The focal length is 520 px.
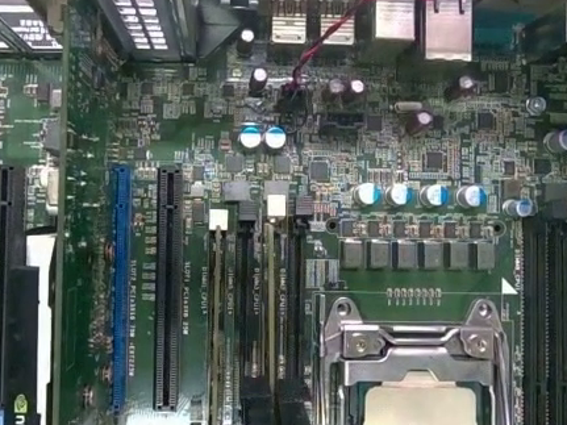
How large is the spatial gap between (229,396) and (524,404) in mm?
116

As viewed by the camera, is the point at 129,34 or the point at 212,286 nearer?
the point at 129,34

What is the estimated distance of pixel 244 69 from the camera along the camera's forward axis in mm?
204

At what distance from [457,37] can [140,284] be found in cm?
14.6

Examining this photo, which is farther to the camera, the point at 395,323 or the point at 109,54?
the point at 395,323

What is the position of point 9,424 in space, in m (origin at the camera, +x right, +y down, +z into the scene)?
(-0.069, 0.053, 0.126)

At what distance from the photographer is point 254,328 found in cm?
19.9

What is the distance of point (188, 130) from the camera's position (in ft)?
0.660

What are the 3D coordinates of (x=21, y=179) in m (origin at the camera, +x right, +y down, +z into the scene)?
(-0.100, -0.013, 0.191)

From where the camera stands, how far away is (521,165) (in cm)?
21.7

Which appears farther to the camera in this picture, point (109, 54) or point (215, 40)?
point (215, 40)

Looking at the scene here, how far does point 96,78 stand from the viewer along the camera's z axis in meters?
0.151

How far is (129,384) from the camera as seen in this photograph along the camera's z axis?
19.7 cm

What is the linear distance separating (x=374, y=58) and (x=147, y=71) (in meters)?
0.088

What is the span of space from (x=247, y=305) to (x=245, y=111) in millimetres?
76

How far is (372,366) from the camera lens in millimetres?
202

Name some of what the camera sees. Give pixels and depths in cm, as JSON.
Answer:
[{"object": "processor socket", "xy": [417, 371], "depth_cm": 20.4}]

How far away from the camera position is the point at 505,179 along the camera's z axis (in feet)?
0.706
